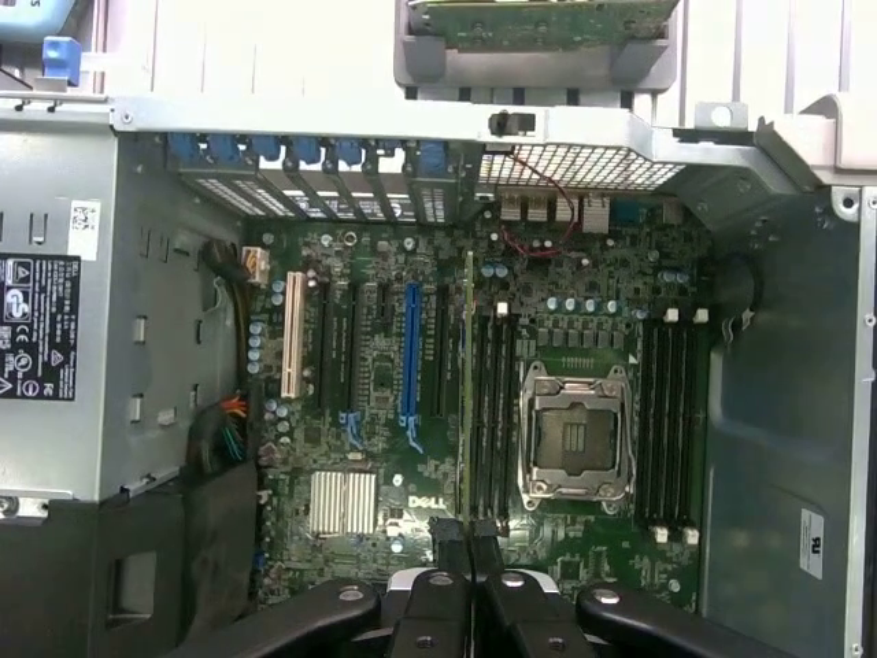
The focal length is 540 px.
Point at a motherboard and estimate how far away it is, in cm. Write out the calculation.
Pixel: (500, 366)
Endpoints: (250, 398), (704, 404)
Size in the image = √((704 - 250)² + (404 - 398)²) = 454 px
True size ≈ 31.1 cm
Distance from the camera = focal length · true size / size in the image = 540 · 31.1 / 454 = 37.0 cm
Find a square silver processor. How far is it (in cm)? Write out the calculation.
Pixel: (577, 451)
Endpoints: (576, 379), (576, 498)
Size in the image = 498 - 379 = 119 px
True size ≈ 8.2 cm
Distance from the camera = focal length · true size / size in the image = 540 · 8.2 / 119 = 37.2 cm
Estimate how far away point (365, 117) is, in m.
0.23
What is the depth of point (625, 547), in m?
0.37
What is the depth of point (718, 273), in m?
0.36
